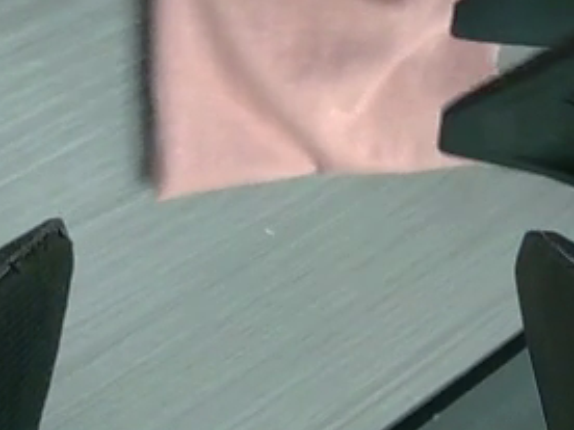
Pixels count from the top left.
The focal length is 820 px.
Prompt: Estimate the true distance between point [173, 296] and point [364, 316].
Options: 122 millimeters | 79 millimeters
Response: 122 millimeters

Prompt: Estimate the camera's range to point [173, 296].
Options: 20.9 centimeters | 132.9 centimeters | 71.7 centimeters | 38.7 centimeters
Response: 38.7 centimeters

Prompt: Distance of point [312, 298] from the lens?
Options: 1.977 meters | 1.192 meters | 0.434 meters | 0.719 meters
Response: 0.434 meters

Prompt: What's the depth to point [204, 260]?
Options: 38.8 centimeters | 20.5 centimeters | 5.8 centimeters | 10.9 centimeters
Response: 38.8 centimeters

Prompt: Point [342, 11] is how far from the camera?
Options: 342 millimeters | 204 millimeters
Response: 342 millimeters

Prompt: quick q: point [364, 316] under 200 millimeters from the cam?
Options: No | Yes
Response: No

